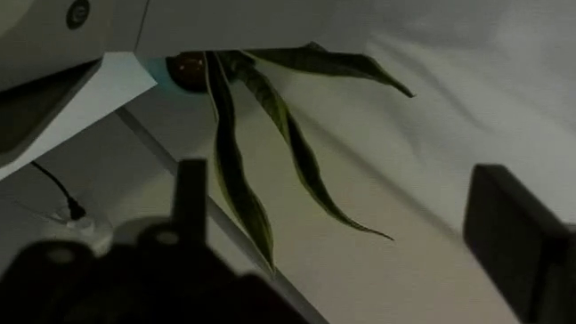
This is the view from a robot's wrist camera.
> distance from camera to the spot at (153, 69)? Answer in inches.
23.9 inches
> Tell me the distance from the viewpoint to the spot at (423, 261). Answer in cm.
104.9 centimeters
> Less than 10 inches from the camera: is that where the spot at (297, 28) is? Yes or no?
no
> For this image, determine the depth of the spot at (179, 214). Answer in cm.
13.1 centimeters
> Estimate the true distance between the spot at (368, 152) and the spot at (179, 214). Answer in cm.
97.6 centimeters
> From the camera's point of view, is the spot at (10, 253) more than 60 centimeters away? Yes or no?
yes
